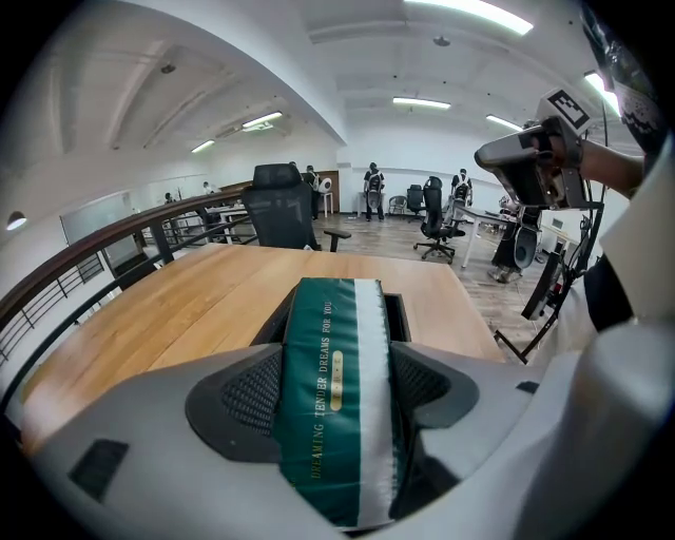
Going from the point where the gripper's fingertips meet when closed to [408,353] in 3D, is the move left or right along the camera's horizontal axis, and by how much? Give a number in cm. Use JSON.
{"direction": "right", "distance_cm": 2.7}

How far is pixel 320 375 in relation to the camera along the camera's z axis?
0.072m

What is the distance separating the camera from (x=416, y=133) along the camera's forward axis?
10.967 ft

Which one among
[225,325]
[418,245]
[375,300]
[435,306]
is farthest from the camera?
[418,245]

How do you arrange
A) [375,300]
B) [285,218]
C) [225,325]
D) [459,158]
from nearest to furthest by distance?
[375,300], [225,325], [285,218], [459,158]

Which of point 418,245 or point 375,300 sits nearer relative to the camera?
point 375,300

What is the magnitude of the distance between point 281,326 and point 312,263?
0.311 m

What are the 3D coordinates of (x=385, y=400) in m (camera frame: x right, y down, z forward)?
(0.024, 0.065, 0.062)

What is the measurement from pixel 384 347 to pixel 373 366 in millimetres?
12

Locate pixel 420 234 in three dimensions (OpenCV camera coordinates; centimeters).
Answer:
(182.1, -70.8, 319.9)

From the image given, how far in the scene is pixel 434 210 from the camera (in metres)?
1.883

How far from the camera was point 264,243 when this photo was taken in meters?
1.043

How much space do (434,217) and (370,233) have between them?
149.9 centimetres

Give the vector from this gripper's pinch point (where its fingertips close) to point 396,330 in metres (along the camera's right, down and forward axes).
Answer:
(0.050, 0.009, 0.034)

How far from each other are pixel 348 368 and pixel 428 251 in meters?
2.603

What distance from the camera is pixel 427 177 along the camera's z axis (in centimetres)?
389.1

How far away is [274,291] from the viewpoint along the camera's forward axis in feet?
1.092

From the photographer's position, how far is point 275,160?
174.25 inches

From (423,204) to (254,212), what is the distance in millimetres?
4428

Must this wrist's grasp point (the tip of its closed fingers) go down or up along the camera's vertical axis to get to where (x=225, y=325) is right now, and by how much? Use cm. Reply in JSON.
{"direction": "down", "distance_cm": 5.1}

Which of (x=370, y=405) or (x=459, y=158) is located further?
(x=459, y=158)

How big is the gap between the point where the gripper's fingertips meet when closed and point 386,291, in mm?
241

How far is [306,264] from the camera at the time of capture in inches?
17.46

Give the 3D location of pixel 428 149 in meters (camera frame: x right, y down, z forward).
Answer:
(2.578, -3.308, 3.487)

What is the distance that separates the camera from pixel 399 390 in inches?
2.77

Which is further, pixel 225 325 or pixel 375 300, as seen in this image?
pixel 225 325

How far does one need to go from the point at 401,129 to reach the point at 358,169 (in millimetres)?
1694
